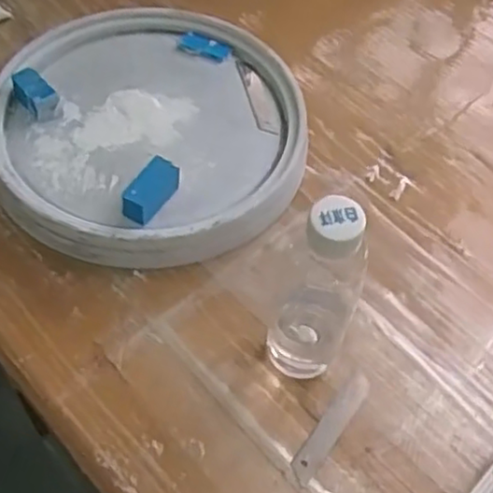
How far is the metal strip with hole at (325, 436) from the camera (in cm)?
50.1
